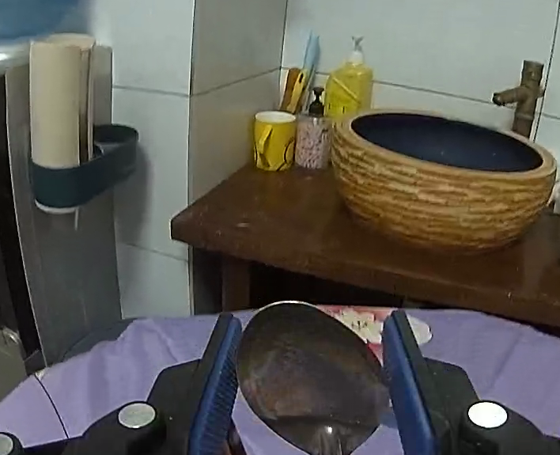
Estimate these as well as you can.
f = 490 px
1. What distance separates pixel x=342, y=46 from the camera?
Approx. 100.5 cm
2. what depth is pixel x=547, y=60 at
Approx. 86.4 cm
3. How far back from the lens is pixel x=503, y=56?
Approx. 89.5 cm
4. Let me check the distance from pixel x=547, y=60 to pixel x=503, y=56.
Approx. 9.9 cm
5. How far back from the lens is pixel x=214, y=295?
Approx. 94.0 cm
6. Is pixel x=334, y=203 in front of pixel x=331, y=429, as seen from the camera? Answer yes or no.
No
